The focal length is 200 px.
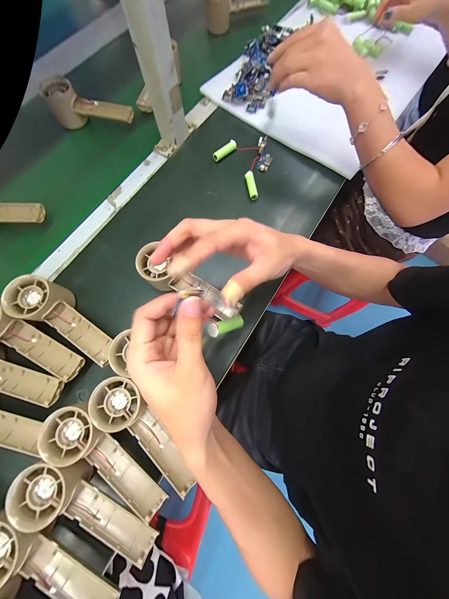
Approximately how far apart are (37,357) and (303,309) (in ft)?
3.092

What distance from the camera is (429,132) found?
1.455 feet

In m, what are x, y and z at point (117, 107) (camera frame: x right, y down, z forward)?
(-0.206, -0.368, 0.391)

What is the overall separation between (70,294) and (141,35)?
0.361m

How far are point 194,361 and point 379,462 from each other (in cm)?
21.9

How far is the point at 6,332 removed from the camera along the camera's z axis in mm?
264

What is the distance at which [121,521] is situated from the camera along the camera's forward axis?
0.764 feet

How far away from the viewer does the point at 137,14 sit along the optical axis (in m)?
0.249

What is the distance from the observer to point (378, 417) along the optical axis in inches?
8.70

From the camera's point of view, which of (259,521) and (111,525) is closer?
(259,521)

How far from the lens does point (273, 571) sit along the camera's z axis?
0.690 feet

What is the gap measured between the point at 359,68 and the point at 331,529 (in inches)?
21.47

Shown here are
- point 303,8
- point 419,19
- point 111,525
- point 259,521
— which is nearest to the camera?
point 259,521

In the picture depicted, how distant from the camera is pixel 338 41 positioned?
25.7 cm

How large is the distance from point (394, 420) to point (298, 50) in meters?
0.458

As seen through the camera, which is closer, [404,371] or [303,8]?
[404,371]

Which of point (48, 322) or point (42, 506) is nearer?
point (42, 506)

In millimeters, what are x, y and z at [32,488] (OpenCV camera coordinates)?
(-202, 199, 214)

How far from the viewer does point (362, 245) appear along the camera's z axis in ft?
1.829

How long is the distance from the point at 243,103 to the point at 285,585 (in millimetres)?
716

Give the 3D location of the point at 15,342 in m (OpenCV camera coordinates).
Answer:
(-0.278, 0.057, 0.270)

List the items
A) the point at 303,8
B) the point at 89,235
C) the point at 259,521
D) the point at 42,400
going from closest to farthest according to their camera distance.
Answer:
1. the point at 259,521
2. the point at 42,400
3. the point at 89,235
4. the point at 303,8

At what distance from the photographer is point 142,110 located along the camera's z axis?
407mm
